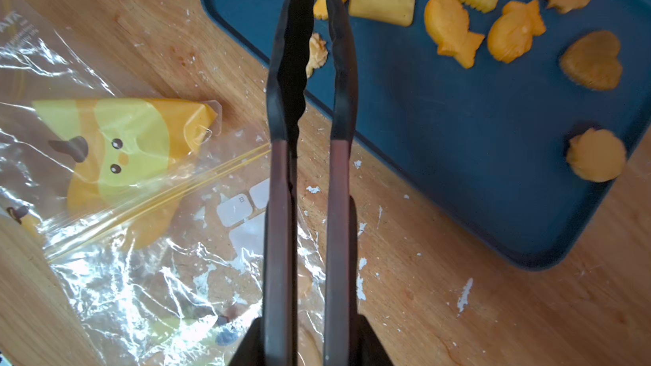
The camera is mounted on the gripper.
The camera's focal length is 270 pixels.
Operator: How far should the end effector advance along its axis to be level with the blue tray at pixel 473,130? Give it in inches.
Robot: Approximately 6.6 inches.
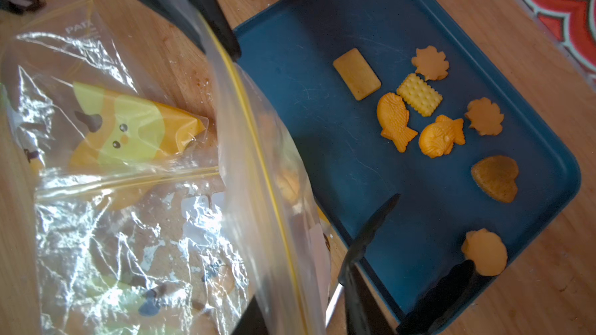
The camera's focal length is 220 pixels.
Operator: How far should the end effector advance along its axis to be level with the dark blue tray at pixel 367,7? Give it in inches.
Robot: Approximately 11.3 inches.
